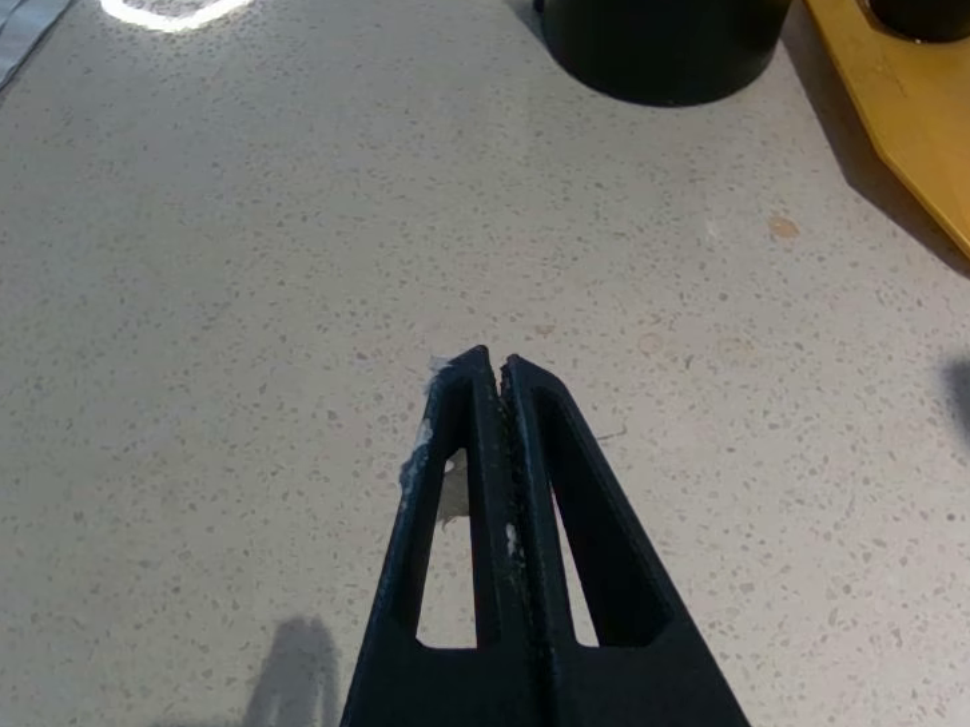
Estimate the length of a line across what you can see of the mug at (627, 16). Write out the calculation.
Actual span ≈ 12.6 cm
Endpoints: (540, 16), (784, 16)
Span in the image = 784 - 540 = 244 px
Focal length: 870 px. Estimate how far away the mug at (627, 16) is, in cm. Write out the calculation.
Distance from the camera = focal length * actual span / span in the image = 870 * 12.6 / 244 = 44.9 cm
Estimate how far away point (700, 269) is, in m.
0.415
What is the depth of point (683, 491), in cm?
36.0
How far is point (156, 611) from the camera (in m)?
0.339
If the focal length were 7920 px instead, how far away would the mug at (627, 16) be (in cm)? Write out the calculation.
Distance from the camera = focal length * actual span / span in the image = 7920 * 12.6 / 244 = 409.0 cm
